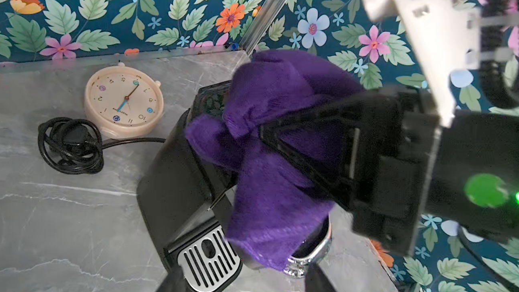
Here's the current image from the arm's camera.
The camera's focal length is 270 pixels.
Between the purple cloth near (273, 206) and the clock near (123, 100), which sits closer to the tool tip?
Relative to the fingertips, the closer of the purple cloth near (273, 206) and the clock near (123, 100) is the purple cloth.
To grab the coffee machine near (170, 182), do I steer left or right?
To line up with the coffee machine near (170, 182), the gripper must shift left.
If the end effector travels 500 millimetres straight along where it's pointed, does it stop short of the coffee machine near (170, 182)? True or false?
false
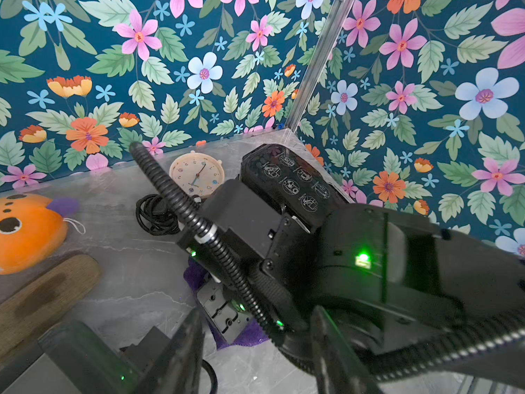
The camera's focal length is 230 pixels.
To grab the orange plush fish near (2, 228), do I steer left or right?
To line up with the orange plush fish near (2, 228), the gripper must shift left.
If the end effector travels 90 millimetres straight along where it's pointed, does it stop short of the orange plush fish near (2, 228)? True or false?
true
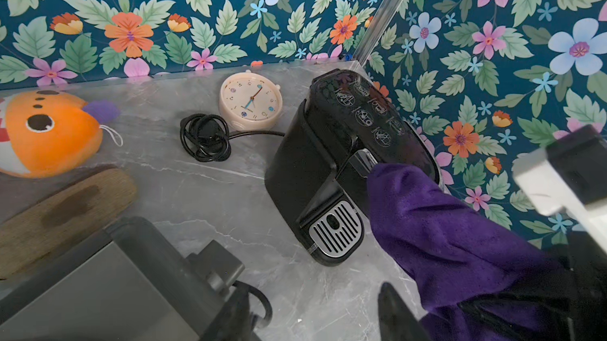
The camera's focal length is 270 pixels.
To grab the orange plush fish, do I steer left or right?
To line up with the orange plush fish, the gripper must shift left.
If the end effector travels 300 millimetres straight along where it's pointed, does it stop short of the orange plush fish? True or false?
false
